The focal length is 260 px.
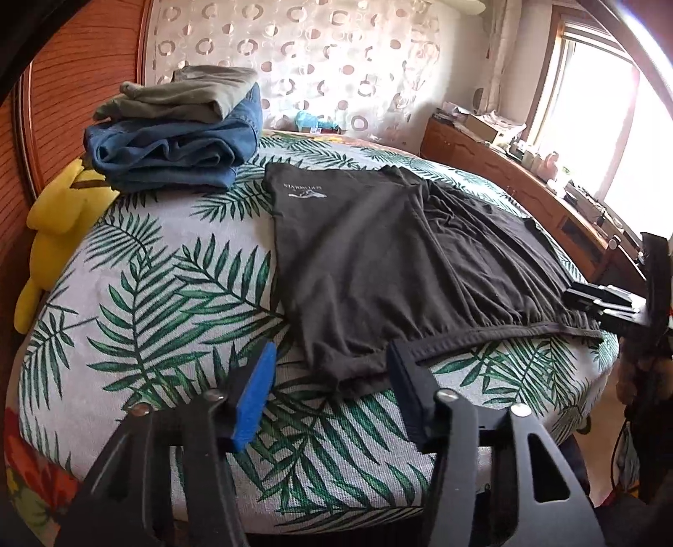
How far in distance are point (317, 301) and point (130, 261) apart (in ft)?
0.49

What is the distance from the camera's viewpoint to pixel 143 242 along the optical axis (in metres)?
0.17

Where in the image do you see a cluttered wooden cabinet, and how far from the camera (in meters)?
(505,177), 1.271 meters

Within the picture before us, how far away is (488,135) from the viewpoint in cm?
138.5

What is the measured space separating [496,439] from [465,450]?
2.1cm

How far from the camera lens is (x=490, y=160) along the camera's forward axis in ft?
4.45

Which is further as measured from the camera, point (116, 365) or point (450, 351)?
point (450, 351)

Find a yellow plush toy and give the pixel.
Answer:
[58,219]

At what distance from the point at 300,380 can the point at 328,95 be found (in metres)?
2.12

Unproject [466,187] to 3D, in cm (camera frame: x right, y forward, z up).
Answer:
(25.0, 40.6, 17.5)

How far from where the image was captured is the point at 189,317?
138mm

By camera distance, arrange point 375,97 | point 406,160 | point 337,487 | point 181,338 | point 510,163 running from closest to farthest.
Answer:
point 337,487
point 181,338
point 406,160
point 510,163
point 375,97

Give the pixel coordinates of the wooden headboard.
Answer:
[75, 84]

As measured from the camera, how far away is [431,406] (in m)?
0.07

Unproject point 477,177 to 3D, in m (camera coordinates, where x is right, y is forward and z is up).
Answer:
(0.328, 0.479, 0.235)

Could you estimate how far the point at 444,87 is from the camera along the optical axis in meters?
1.62

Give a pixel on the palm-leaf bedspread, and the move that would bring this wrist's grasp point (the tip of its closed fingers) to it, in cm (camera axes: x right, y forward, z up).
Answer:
[168,295], offset (-10.4, 1.4, 2.7)

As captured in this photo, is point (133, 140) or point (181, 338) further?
point (133, 140)

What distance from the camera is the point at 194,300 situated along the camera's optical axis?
147 millimetres

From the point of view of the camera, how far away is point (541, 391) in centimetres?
13.8

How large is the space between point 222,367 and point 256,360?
38 mm
